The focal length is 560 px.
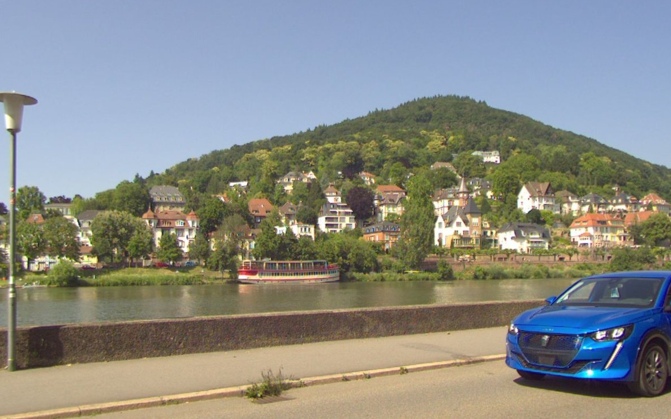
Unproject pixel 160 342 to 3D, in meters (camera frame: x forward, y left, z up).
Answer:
(9.09, 2.98, -2.17)

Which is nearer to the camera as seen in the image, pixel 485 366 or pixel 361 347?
pixel 485 366

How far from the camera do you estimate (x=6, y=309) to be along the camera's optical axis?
7.62m

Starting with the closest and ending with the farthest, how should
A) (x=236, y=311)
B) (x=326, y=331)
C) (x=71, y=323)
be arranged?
(x=71, y=323) < (x=236, y=311) < (x=326, y=331)

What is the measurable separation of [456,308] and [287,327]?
4782mm

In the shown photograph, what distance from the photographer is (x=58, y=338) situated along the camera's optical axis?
8135 mm

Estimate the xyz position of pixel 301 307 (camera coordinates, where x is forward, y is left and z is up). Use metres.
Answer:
(10.85, 0.68, -1.87)

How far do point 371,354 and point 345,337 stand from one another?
213 cm

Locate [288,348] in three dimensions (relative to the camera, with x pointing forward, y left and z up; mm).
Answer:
(9360, 809, -2279)

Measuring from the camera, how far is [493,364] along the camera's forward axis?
816 centimetres

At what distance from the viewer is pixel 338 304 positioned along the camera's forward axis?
11479 mm

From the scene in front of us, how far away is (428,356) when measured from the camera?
8891 millimetres

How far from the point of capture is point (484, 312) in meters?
14.1

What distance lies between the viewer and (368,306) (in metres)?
11.9

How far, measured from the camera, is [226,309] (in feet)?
33.5

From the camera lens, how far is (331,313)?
11335 millimetres

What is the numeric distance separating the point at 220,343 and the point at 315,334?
6.82ft

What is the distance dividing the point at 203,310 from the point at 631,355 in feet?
21.6

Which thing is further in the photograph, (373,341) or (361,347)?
(373,341)

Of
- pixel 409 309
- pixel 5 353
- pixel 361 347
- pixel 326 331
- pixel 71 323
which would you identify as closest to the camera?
pixel 5 353

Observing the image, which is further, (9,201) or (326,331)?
(326,331)

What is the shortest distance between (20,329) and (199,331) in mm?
2918

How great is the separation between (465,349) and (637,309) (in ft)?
9.18
